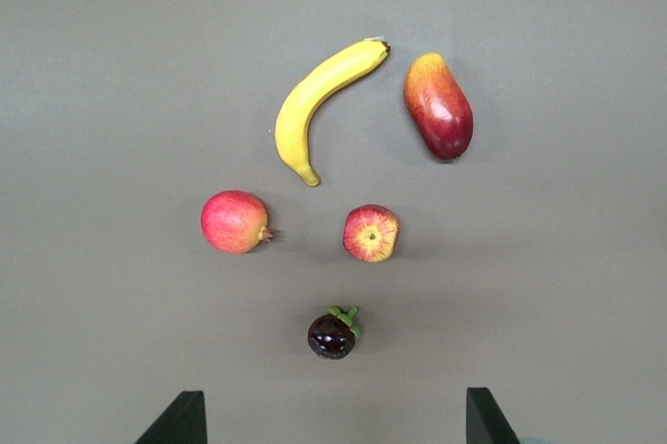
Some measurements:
hand-cam up/down offset from the gripper axis to the banana located at column 356, row 61: Up by 0.23 m.
Own-frame vertical TCP shift toward the red fruit located at column 232, row 216: Up.
lateral move to align with the red fruit located at column 232, row 216: Left by 0.14 m.
TCP to the banana located at column 356, row 61 along tool axis: 0.36 m.
the red fruit located at column 232, row 216 depth estimate: 0.51 m.
